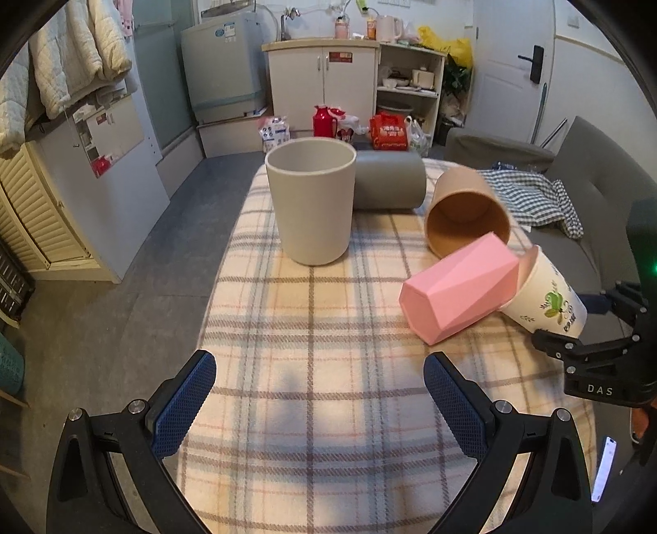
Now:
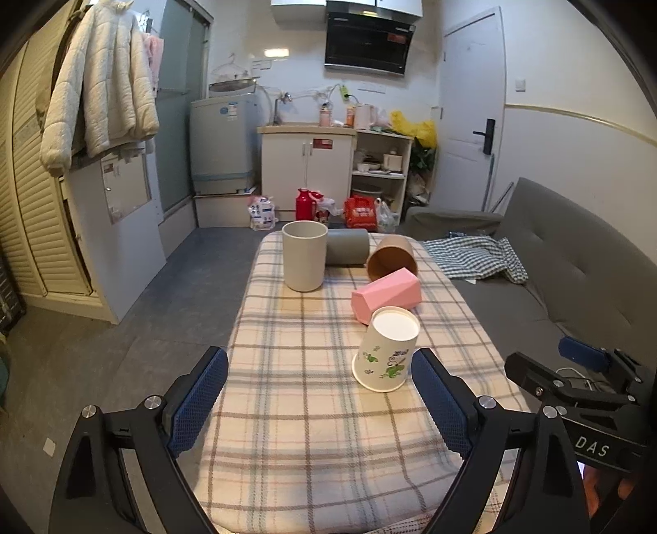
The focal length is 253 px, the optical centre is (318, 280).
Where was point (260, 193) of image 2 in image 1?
[271, 114]
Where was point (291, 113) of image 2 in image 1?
[301, 29]
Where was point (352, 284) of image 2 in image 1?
[397, 247]
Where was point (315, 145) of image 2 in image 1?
[332, 58]
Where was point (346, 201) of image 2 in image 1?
[372, 119]
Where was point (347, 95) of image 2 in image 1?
[366, 8]
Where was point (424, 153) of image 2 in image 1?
[459, 72]
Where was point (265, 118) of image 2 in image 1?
[271, 36]
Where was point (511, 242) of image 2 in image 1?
[565, 187]
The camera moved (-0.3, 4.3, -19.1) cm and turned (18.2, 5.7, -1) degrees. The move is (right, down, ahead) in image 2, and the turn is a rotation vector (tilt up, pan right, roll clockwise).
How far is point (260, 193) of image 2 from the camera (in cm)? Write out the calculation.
Match in image 1: (271, 114)
Lens distortion: too large to triangulate
Depth by eye ≈ 200.3 cm
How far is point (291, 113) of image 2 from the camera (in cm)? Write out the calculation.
Match in image 1: (301, 29)
Lens distortion: too large to triangulate
Depth by eye ≈ 190.0 cm
